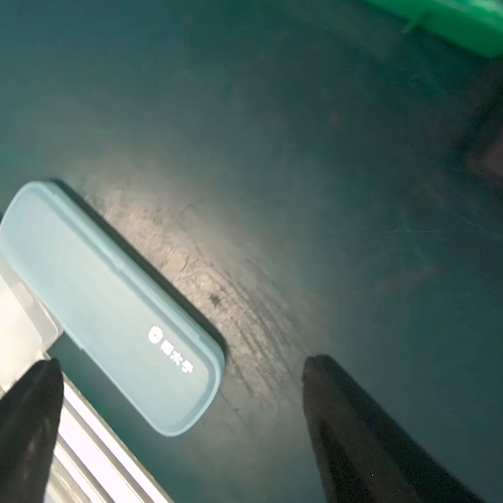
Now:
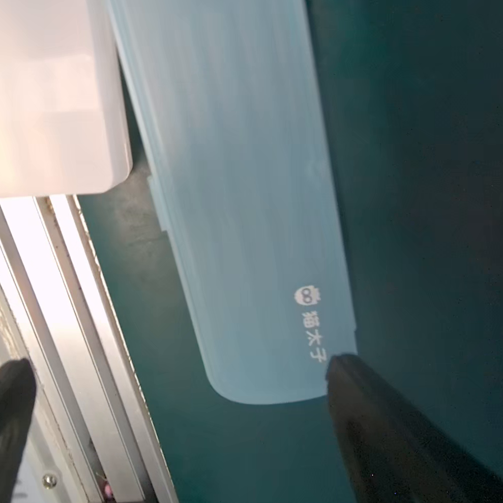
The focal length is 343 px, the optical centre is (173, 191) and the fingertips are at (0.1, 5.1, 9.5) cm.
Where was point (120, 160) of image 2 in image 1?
[44, 329]
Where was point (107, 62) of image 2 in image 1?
[19, 289]
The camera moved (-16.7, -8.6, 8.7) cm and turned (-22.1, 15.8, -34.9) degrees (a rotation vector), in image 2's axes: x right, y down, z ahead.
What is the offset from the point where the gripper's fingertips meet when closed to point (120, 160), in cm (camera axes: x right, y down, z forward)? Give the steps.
In image 1: (44, 329)
Lens distortion: small
With the camera's turn undone = (44, 329) rotated by (22.1, -15.8, 34.9) degrees = (-95, 67)
Parallax in x = -95 - 120 = -215 px
Pixels from centre = -95 - 173 = -268 px
Depth = (focal length * move right - pixels from centre * move ahead) / parallax = (343 * (-16.7) - (-268) * 8.7) / (-215) = (-5728.1 - (-2331.6)) / (-215) = -3396.5 / (-215) = 15.8 cm
Right of the camera = (x - centre x) * depth / focal length = (120 - 173) * 15.8 / 343 = -2.4 cm
Down from the camera = (y - centre y) * depth / focal length = (160 - 191) * 15.8 / 343 = -1.4 cm
From the fingertips = (right, down, depth) - fingertips = (-2.4, -1.4, 15.8) - (0.1, 5.1, 9.5) = (-2.5, -6.5, 6.3) cm
Between the fingers? no
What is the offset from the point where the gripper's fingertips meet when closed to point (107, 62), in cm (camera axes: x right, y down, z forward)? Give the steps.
In image 1: (19, 289)
Lens distortion: small
With the camera's turn undone = (19, 289) rotated by (22.1, -15.8, 34.9) degrees = (-108, 5)
Parallax in x = -108 - 107 = -215 px
Pixels from centre = -108 - 173 = -281 px
Depth = (focal length * move right - pixels from centre * move ahead) / parallax = (343 * (-16.7) - (-281) * 8.7) / (-215) = (-5728.1 - (-2444.7)) / (-215) = -3283.4 / (-215) = 15.3 cm
Right of the camera ≈ -3.0 cm
Down from the camera ≈ -5.3 cm
From the fingertips = (right, down, depth) - fingertips = (-3.0, -5.3, 15.3) - (0.1, 5.1, 9.5) = (-3.1, -10.4, 5.8) cm
Between the fingers? no
